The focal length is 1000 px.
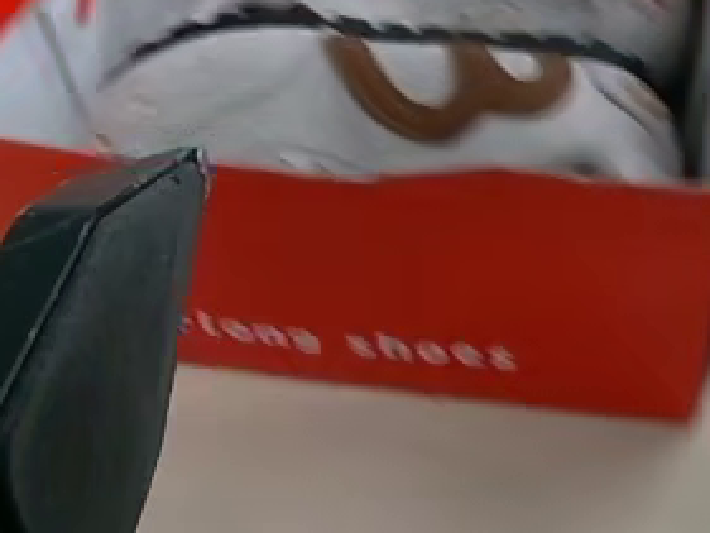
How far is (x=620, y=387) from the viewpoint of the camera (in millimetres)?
241

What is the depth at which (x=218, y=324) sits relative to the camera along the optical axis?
10.26 inches

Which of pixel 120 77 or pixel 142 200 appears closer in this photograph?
pixel 142 200

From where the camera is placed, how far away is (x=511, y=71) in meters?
0.236

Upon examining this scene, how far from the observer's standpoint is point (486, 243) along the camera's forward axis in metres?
0.213

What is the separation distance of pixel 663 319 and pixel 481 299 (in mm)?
40

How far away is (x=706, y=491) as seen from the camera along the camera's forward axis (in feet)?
0.778

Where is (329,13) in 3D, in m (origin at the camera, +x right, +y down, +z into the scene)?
(-0.007, -0.073, 0.284)

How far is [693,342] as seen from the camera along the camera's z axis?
222 mm

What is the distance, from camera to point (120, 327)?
0.264 feet

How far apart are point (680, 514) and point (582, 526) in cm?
2.3

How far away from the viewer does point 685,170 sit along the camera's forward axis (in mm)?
256

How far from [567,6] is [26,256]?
0.231 m

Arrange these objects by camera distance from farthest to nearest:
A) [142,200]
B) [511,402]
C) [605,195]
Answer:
[511,402] → [605,195] → [142,200]

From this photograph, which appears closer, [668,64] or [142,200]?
[142,200]

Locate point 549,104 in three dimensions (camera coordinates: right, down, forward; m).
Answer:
(0.046, -0.038, 0.231)

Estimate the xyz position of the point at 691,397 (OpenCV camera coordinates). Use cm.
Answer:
(8.0, 3.1, 23.9)

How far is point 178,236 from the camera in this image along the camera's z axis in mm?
99

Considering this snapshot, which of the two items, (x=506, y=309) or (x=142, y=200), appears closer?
(x=142, y=200)

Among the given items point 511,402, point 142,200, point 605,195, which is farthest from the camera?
point 511,402

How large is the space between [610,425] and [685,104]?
90mm

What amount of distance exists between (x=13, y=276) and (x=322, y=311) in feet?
0.562
